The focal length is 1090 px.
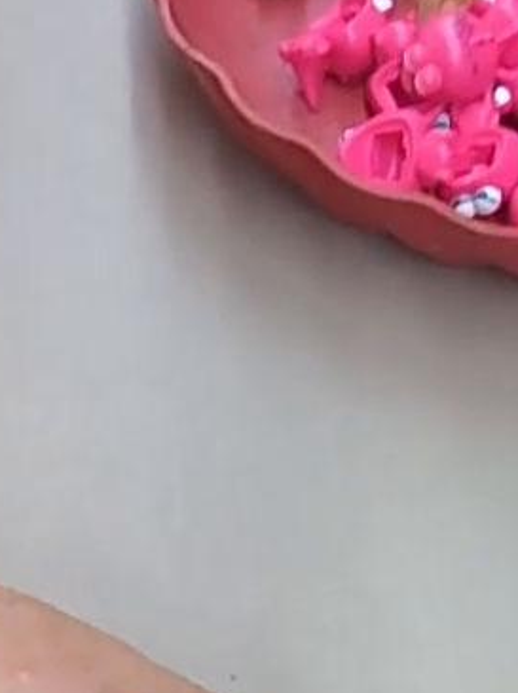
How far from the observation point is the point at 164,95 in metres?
0.342

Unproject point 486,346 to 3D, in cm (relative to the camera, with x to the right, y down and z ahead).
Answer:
(6.3, 0.0, 30.3)

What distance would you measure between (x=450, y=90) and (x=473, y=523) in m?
0.127

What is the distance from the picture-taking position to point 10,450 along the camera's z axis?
281 millimetres

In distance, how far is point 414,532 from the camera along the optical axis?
0.891 ft

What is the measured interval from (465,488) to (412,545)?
0.073 ft

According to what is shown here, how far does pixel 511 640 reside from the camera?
0.256 metres

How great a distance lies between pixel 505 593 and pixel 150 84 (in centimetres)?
18.8

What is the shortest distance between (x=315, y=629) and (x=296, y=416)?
0.191 feet

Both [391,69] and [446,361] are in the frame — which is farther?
[391,69]

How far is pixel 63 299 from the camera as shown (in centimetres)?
30.7

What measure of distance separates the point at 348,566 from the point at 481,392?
0.212 ft

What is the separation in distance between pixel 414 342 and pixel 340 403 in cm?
2.9

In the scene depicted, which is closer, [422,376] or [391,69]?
[422,376]

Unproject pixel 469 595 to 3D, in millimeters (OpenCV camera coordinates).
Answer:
(52, 61, 263)

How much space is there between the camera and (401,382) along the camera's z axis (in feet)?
0.965

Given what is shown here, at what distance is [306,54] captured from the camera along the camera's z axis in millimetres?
333

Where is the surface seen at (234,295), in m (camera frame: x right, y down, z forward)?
(-0.007, -0.014, 0.309)

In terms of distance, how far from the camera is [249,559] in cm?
26.2

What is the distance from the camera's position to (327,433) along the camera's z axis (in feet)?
0.933
